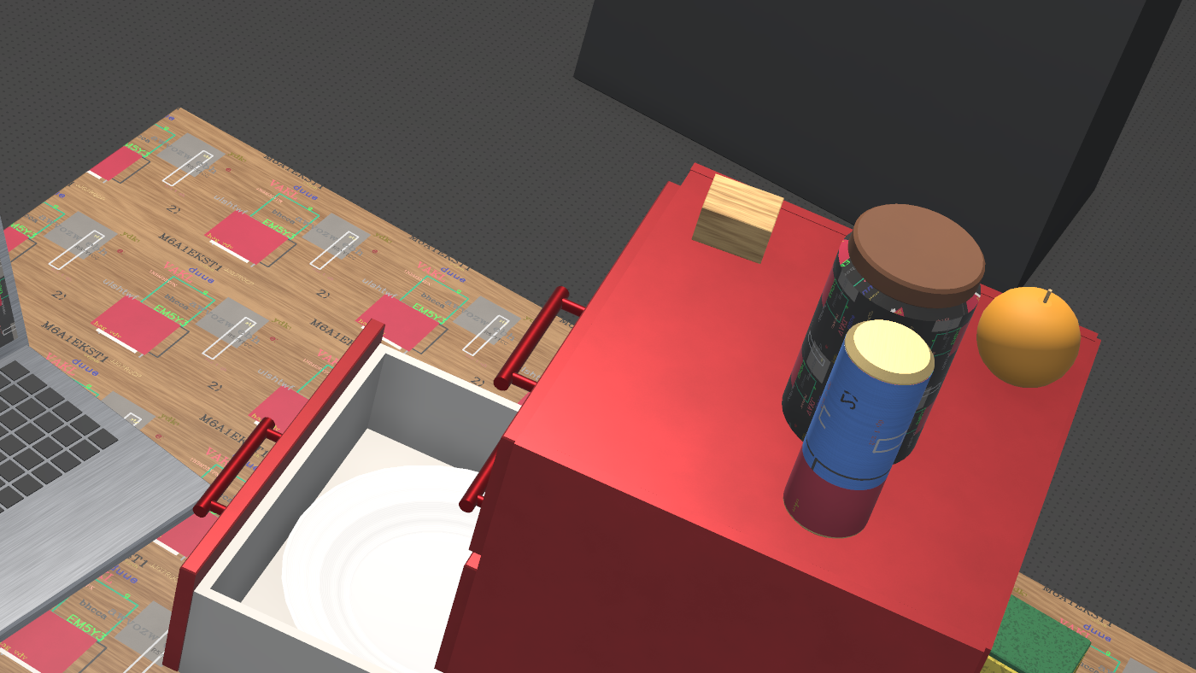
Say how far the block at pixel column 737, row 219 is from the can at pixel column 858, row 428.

0.27m

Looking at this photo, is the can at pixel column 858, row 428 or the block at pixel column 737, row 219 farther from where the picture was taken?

the block

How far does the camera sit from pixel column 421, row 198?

3.29m

